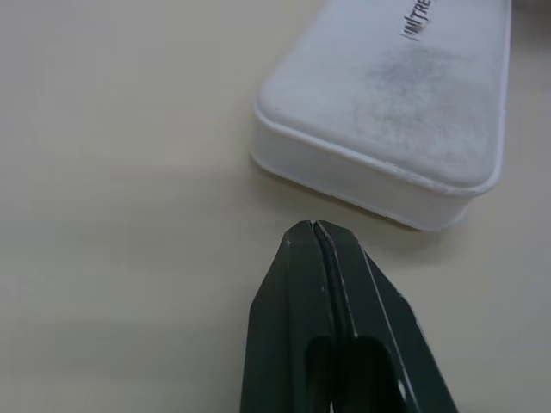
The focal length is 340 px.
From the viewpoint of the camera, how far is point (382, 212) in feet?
0.368

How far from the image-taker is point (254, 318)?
6.6cm

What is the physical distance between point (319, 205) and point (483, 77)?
7.3cm

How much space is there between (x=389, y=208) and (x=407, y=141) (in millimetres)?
23

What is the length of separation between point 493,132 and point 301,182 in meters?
0.062

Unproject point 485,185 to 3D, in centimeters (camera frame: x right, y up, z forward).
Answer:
(6.0, 0.6, 9.6)

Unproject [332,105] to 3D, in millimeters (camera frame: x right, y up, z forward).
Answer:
(17, 31, 103)

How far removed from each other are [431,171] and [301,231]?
0.143 ft

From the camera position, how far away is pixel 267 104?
0.341 ft

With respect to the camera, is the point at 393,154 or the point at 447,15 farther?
the point at 447,15

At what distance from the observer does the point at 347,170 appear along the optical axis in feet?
0.340

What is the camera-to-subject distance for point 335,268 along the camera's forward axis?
0.217 ft

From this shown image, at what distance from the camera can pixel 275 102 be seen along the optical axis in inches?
4.08

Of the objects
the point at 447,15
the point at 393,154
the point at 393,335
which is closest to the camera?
the point at 393,335

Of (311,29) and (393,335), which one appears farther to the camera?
(311,29)

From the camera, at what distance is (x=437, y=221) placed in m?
0.108

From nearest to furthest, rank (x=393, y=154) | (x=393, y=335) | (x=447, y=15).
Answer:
1. (x=393, y=335)
2. (x=393, y=154)
3. (x=447, y=15)

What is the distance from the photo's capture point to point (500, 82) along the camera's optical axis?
120 millimetres

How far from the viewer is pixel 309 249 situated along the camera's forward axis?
7.3 centimetres

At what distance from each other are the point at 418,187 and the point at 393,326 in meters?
0.052

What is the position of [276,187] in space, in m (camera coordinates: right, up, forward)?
(0.000, 0.007, 0.123)

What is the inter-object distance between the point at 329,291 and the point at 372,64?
3.38 inches
